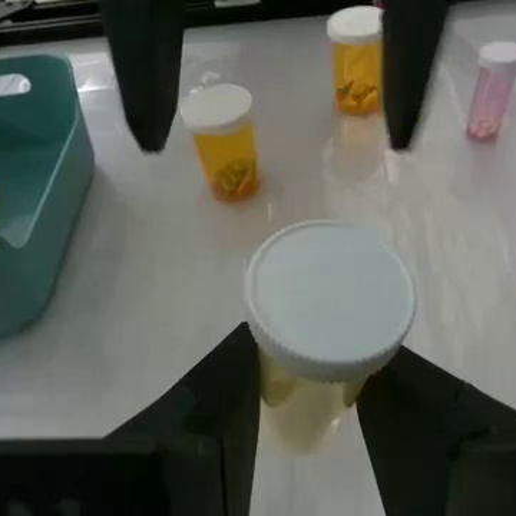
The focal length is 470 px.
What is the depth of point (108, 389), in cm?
25.6
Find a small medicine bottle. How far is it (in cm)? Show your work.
Location: (502, 55)
Edge pixels: (487, 141), (503, 42)
Apparent span = sqrt((503 - 487)^2 + (141 - 42)^2) = 100 px
Real span ≈ 6.6 cm
Distance from the camera = focal length * real span / apparent span = 470 * 6.6 / 100 = 31.0 cm
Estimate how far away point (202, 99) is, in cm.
29.1
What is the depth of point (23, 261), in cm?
25.2
